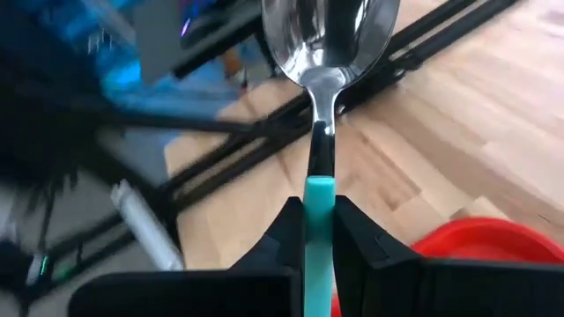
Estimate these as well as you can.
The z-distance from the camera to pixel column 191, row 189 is 18 in.
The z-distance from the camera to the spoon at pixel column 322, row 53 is 4 in.
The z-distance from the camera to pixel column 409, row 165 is 14 in.
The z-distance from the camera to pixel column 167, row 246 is 15 in.
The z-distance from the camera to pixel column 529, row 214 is 11 in.
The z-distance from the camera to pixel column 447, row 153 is 14 in.
